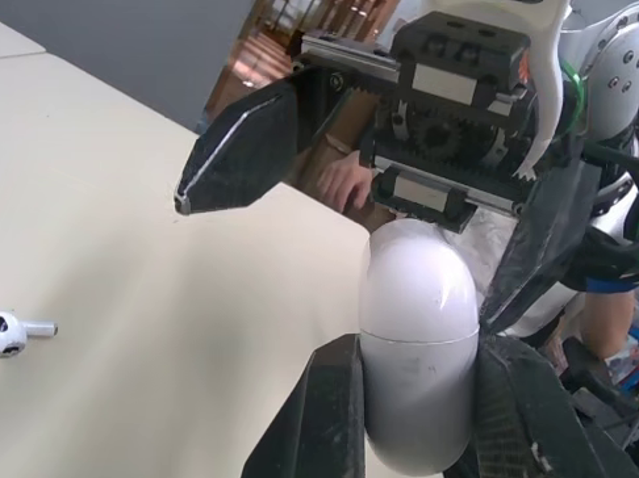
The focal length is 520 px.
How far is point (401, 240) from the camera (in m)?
0.093
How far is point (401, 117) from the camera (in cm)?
15.7
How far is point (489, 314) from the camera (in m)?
0.114
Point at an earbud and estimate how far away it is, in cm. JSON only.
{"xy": [3, 334], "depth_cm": 20.9}
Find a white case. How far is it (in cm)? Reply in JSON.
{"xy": [414, 347], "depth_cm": 8.3}
